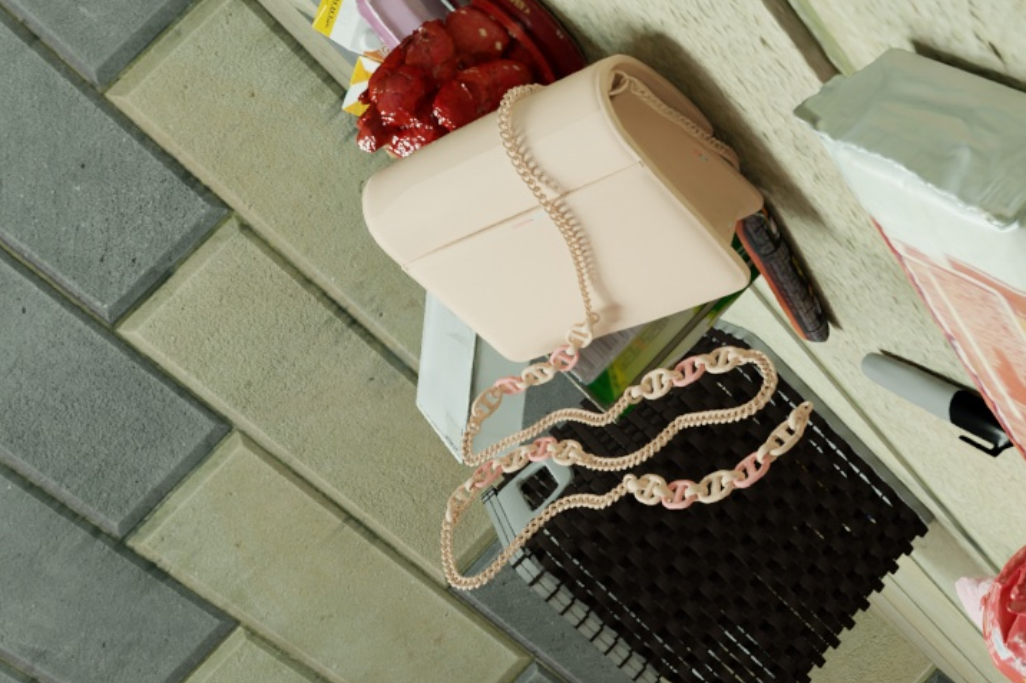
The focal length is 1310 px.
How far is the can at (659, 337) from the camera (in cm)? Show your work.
Edge pixels: (582, 392), (752, 264)
True size ≈ 10.9 cm
Size in pixels = √((752 - 582)² + (392 - 264)²) = 213 px
Depth = focal length · true size / size in pixels = 1310 · 10.9 / 213 = 67.0 cm
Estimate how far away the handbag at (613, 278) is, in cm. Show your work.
Edge pixels: (596, 62), (694, 507)
True size ≈ 18.9 cm
Size in pixels = √((694 - 596)² + (507 - 62)²) = 456 px
Depth = focal length · true size / size in pixels = 1310 · 18.9 / 456 = 54.3 cm
